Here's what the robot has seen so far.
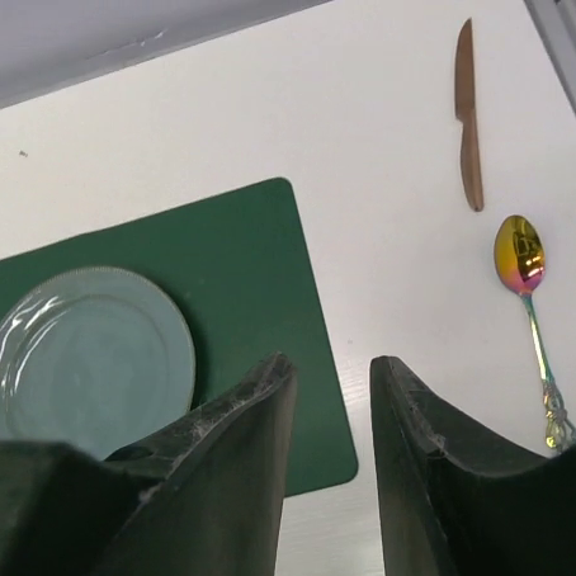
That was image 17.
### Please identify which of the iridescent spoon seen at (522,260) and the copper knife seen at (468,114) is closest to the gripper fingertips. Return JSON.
{"estimate": "iridescent spoon"}

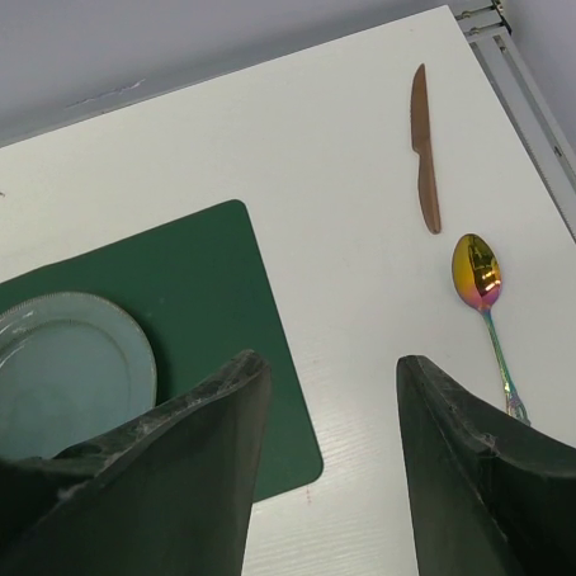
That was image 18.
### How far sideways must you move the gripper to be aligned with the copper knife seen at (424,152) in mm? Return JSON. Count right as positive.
{"right_mm": 90}

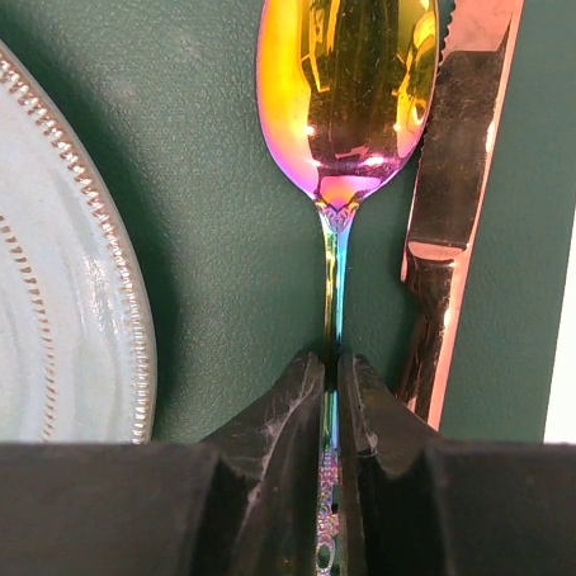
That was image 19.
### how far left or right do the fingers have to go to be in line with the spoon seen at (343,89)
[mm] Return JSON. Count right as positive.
{"right_mm": 3}

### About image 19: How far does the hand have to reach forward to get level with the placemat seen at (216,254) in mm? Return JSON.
{"estimate_mm": 18}

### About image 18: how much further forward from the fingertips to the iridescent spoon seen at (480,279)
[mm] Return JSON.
{"estimate_mm": 216}

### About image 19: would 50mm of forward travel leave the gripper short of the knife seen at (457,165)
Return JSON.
{"estimate": false}

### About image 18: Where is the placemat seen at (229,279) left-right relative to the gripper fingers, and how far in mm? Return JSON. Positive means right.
{"right_mm": -109}

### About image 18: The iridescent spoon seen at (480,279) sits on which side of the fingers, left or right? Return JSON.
{"estimate": "right"}

